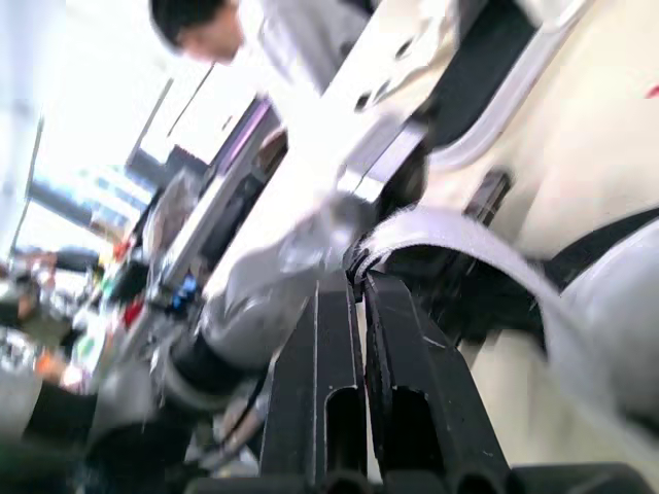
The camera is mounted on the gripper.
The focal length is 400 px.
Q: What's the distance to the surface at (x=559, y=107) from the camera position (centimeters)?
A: approximately 25.5 centimeters
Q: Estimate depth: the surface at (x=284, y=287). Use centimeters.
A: approximately 22.4 centimeters
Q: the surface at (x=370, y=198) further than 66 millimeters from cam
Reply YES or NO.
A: YES
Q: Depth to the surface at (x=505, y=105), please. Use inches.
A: approximately 11.2 inches
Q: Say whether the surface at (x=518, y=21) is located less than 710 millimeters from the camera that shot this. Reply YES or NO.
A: YES
